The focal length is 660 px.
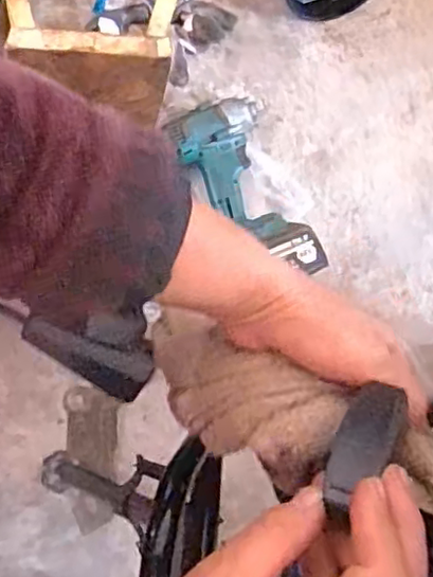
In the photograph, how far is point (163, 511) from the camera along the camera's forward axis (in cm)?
42.6

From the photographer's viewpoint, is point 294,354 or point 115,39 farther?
point 115,39

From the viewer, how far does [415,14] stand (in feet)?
3.103

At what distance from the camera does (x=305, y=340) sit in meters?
0.357

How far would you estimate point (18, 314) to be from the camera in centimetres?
31.9

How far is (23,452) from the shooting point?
2.524 ft

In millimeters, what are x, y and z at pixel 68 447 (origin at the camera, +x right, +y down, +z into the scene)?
(-173, 179, 775)

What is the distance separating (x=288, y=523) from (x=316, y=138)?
2.285 feet

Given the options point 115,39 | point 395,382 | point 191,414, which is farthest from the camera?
point 115,39

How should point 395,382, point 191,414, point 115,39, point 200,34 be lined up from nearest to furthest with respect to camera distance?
point 395,382 < point 191,414 < point 115,39 < point 200,34

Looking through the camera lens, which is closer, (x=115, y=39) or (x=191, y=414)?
(x=191, y=414)

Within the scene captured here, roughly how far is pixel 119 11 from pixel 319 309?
0.657 m

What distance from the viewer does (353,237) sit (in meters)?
0.895

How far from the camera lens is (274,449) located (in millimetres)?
355

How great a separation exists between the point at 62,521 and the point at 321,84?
647 mm

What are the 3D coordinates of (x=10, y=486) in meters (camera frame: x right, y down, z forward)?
(-0.236, 0.220, 0.761)

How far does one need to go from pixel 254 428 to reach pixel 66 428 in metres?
0.466

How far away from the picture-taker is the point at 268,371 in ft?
1.205

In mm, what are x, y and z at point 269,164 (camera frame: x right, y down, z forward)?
(69, -168, 882)

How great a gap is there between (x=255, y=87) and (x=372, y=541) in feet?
2.413

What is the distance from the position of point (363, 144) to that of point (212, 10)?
28.0cm

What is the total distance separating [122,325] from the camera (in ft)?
1.080

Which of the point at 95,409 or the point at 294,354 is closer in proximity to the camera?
the point at 294,354
